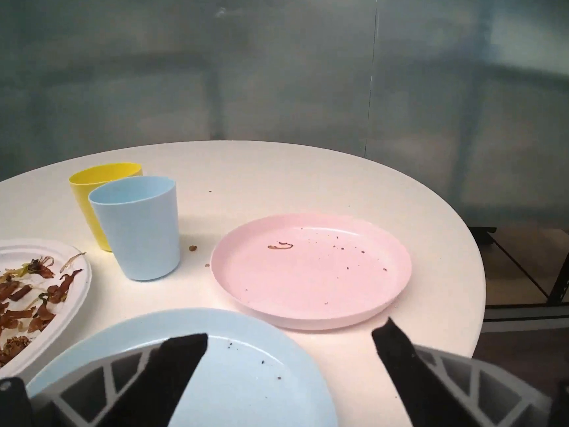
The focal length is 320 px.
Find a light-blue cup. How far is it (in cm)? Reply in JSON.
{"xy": [135, 209], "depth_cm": 25.1}
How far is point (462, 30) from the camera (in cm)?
73.4
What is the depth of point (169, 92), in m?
0.859
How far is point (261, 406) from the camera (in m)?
0.185
